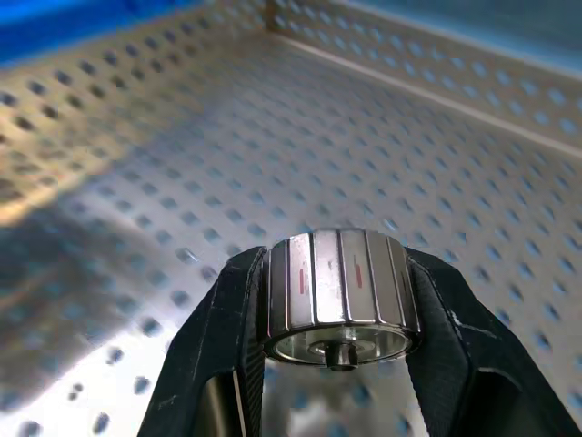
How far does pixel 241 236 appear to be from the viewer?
163mm

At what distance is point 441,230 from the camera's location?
170mm

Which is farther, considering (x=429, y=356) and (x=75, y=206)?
(x=75, y=206)

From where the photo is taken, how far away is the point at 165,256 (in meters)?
0.155

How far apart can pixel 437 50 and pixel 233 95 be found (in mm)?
137

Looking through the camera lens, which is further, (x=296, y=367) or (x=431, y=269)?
(x=296, y=367)

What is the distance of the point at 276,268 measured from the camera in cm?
8.5

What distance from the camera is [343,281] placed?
75 millimetres

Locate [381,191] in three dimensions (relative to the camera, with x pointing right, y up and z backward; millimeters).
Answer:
(50, 15, -185)

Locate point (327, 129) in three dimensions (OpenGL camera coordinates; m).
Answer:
(0.026, 0.055, -0.217)

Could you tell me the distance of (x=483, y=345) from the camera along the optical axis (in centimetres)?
6.0

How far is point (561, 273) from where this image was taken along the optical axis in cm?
15.8

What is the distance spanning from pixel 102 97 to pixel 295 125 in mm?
120

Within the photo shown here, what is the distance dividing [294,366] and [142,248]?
0.082 m

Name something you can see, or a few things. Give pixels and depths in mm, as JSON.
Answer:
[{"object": "metal rollers", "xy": [341, 292], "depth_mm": 73}]

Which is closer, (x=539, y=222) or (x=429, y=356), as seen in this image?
(x=429, y=356)

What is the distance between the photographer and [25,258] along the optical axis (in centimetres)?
15.1

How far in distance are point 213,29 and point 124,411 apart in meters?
0.252
